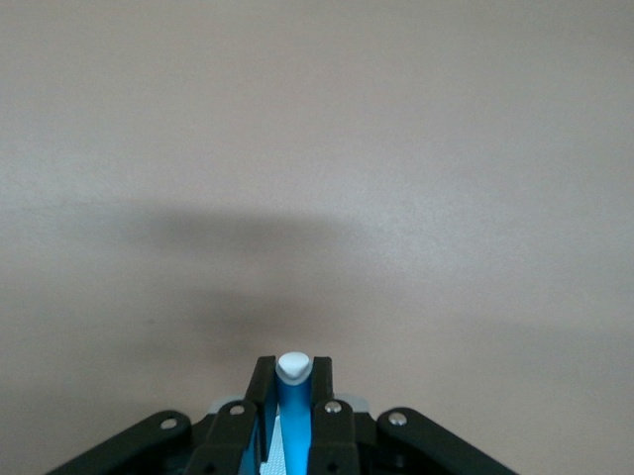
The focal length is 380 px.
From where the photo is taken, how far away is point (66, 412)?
33.1 cm

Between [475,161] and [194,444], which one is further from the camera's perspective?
[475,161]

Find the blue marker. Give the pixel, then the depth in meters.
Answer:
(293, 400), 0.145 meters

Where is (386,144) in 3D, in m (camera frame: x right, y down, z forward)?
(0.056, -0.078, 0.319)

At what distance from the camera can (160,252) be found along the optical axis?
32.6 cm

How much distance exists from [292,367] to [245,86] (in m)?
0.255

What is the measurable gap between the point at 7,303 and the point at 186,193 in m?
0.185

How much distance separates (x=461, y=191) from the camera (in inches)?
12.54

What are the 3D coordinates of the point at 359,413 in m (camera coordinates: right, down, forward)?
(0.013, 0.056, 0.123)

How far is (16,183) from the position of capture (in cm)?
32.7

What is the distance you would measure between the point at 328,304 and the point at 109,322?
0.621 ft

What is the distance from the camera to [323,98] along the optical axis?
0.319m

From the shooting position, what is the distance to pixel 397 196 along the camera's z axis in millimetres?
320

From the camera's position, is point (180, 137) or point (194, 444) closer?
point (194, 444)

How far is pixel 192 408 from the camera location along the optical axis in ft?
1.077

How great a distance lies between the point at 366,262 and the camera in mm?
322

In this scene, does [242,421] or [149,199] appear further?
[149,199]

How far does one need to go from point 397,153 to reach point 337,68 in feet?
0.286
